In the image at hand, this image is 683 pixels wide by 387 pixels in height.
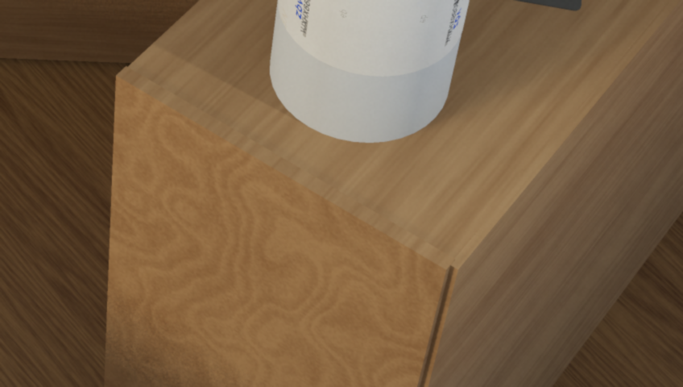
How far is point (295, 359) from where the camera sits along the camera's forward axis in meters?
0.892

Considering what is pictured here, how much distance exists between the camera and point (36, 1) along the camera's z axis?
1214 mm

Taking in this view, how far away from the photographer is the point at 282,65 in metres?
0.822

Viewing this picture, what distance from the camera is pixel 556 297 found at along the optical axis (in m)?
1.012

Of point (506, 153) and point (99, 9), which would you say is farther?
point (99, 9)

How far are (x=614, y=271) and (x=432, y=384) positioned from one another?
294 mm

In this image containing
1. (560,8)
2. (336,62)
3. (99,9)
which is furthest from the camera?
(99,9)

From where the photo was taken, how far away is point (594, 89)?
0.860m

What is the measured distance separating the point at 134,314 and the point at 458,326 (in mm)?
179

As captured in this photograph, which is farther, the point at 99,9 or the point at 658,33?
the point at 99,9

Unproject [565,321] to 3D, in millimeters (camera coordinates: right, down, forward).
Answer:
(119, 68, 1070)

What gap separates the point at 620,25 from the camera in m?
0.887

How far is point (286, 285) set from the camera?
2.819 ft

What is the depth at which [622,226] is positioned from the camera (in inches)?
42.35

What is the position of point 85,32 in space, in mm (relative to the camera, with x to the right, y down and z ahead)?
(-156, -98, 1237)

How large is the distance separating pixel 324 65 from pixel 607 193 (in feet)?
0.778

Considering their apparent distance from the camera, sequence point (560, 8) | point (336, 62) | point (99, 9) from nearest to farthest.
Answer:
point (336, 62) < point (560, 8) < point (99, 9)

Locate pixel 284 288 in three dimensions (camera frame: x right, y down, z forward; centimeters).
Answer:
(-2.4, 4.0, 86.2)

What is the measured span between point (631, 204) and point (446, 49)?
0.289m

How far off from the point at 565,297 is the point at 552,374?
4.04 inches

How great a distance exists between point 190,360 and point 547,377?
0.817 ft

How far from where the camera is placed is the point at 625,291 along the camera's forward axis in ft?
3.912
